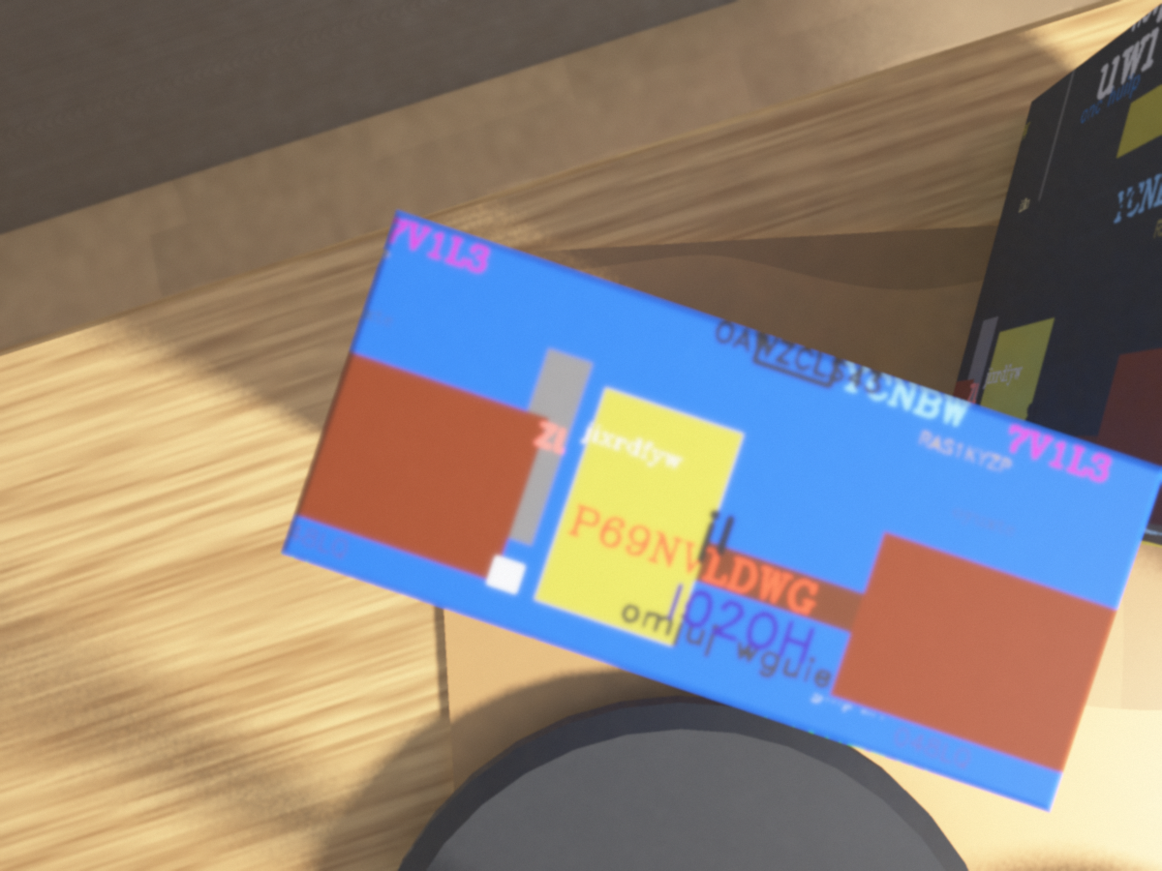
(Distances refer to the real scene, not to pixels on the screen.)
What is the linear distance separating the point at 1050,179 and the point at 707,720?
0.142 metres

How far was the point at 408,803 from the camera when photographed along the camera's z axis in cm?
30.1

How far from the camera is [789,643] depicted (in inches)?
5.36

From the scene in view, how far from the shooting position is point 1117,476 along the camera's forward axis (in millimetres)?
136

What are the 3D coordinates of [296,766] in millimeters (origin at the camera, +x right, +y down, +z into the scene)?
(-69, 81, 301)

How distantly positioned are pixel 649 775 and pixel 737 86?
981 millimetres

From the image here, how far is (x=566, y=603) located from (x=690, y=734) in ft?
0.507

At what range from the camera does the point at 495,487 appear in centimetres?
13.6

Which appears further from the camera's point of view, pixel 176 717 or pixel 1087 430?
pixel 176 717

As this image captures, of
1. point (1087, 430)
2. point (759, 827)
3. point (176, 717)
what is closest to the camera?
point (1087, 430)

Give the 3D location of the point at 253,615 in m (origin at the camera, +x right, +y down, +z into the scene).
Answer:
(-0.080, 0.044, 0.301)

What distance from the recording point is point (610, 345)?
136 millimetres

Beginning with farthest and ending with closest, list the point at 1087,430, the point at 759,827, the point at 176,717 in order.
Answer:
the point at 176,717 → the point at 759,827 → the point at 1087,430

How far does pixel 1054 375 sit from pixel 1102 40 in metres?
0.115

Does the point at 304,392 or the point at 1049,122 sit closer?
the point at 1049,122

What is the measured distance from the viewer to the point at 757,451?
0.136 metres

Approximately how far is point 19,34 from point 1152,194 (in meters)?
0.755

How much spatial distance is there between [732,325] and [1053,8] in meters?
1.179

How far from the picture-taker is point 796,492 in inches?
5.37

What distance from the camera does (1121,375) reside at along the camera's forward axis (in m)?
0.204

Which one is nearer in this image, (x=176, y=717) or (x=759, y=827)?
(x=759, y=827)

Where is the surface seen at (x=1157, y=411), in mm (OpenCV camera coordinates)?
(88, -4, 188)

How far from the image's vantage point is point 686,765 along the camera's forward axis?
0.280m
